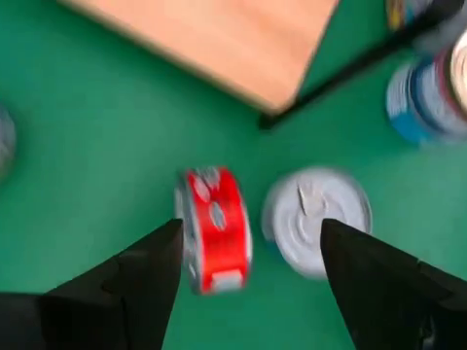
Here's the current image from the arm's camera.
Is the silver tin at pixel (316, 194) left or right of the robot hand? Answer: Right.
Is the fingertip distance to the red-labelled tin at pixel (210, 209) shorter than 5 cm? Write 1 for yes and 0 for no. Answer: 0
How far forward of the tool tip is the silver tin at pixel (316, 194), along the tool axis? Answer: 0.143 m.
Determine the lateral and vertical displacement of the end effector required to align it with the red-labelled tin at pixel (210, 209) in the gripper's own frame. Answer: Left 0.013 m, then down 0.025 m.
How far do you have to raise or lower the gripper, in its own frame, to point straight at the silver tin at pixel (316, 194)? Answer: Down 0.046 m.
